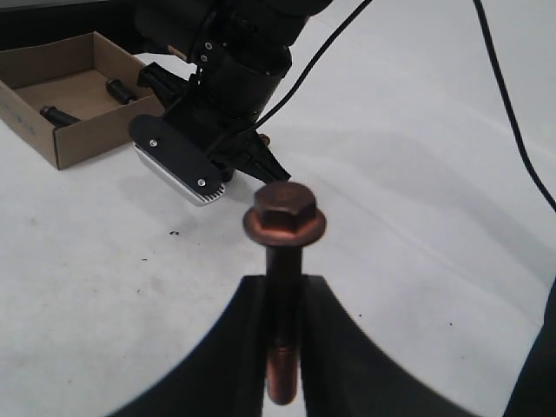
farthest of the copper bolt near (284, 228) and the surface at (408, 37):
surface at (408, 37)
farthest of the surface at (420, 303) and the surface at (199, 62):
surface at (420, 303)
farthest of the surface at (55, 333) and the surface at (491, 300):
surface at (491, 300)
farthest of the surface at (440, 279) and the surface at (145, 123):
surface at (440, 279)
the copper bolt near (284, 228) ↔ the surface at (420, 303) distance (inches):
13.3
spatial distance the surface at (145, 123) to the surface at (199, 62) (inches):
2.3
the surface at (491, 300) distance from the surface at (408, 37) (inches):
19.3
